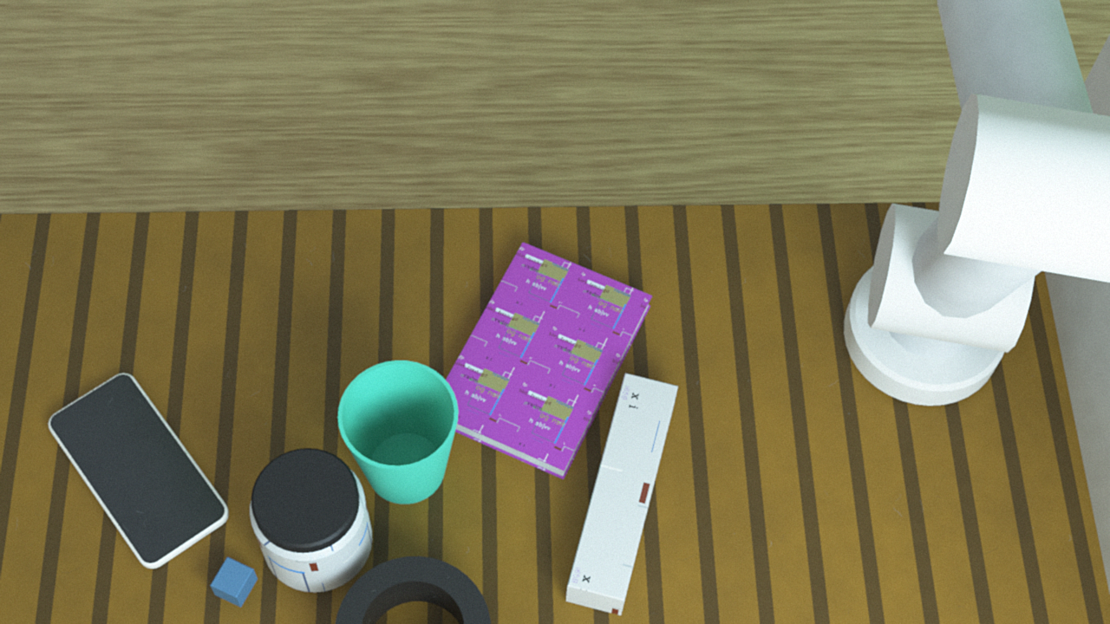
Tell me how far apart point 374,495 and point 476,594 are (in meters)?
0.14

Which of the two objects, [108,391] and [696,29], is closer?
[108,391]

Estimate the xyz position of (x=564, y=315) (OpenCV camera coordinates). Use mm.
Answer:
(8, 3, 1340)

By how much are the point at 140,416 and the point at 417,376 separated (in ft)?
0.79

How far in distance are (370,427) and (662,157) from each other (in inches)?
43.77

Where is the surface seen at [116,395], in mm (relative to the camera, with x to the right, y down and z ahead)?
(-356, 68, 1306)

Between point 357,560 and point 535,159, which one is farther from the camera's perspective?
point 535,159

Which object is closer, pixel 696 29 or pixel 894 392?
pixel 894 392

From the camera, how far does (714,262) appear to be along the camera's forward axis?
1.39 meters

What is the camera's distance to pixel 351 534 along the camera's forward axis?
46.47 inches

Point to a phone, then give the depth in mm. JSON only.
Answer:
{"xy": [138, 470], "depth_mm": 1276}

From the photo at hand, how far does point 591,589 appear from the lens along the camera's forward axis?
3.962ft

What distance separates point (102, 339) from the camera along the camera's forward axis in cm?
134.0

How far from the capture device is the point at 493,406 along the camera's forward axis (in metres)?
1.30

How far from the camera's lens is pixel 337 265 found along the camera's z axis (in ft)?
4.52

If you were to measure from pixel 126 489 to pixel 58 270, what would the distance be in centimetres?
21.9

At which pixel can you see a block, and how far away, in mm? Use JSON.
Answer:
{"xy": [233, 581], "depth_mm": 1217}

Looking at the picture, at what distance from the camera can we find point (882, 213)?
1417mm

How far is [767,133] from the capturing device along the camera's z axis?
2.32 meters
